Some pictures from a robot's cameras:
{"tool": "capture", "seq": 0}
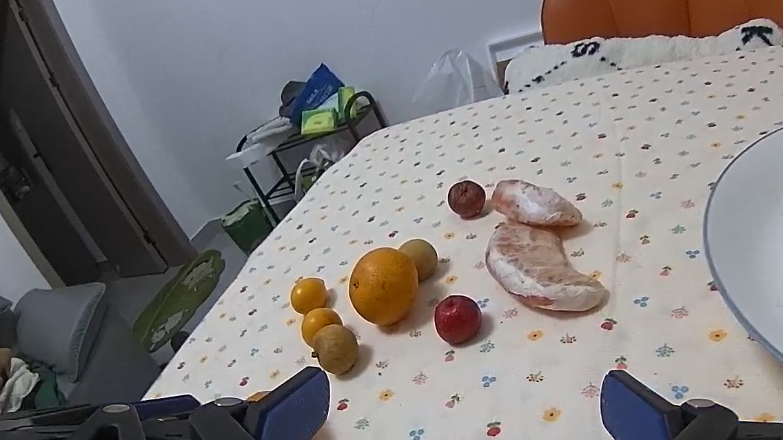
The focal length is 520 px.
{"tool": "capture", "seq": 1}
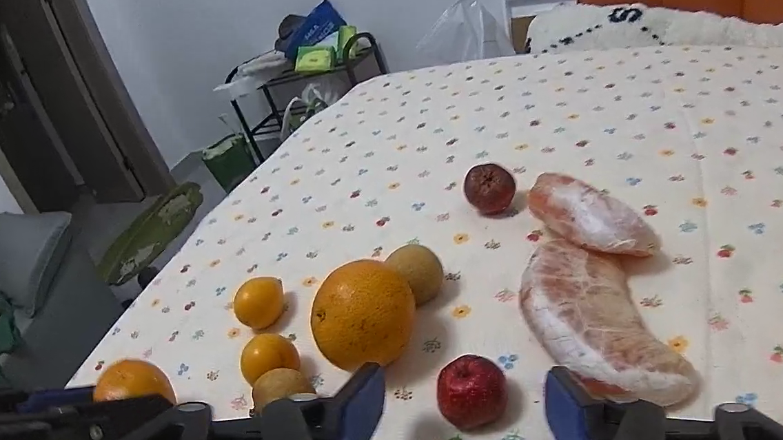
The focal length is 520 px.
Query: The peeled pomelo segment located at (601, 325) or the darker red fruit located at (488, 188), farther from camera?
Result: The more distant is the darker red fruit.
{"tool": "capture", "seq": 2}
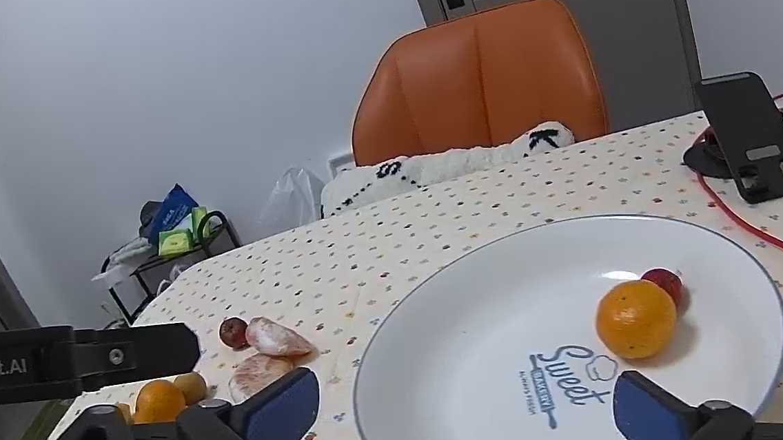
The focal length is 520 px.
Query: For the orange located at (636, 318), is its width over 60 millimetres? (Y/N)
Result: N
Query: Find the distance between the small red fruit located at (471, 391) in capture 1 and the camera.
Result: About 163 millimetres from the camera.
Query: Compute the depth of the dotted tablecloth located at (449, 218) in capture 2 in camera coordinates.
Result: Around 484 millimetres.
